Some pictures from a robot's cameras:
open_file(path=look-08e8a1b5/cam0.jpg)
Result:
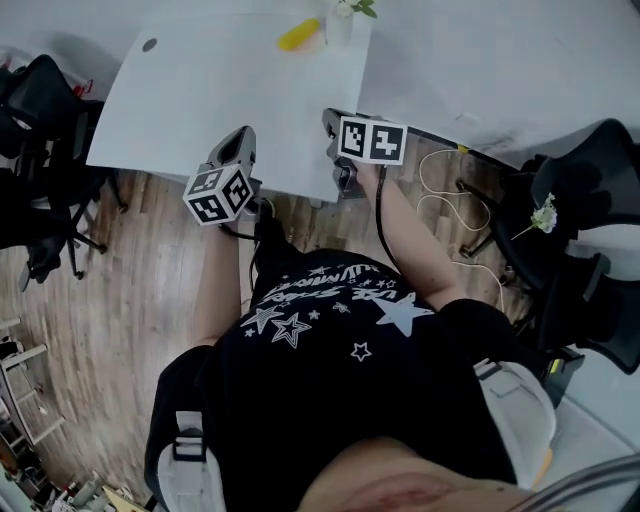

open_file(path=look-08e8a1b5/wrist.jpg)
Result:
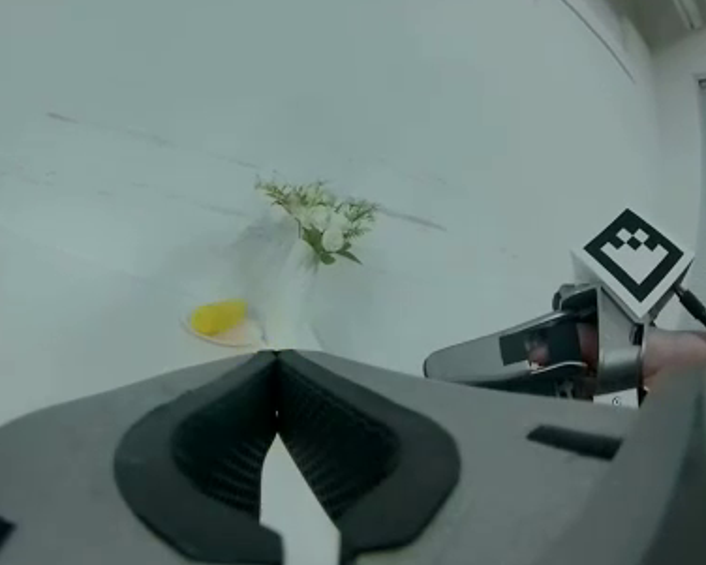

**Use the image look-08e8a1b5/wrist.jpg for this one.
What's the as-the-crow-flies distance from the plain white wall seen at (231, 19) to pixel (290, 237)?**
53.7 cm

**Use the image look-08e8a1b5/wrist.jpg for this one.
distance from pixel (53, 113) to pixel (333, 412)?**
79.9 cm

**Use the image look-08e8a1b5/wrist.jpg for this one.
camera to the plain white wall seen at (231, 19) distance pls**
41.9 cm

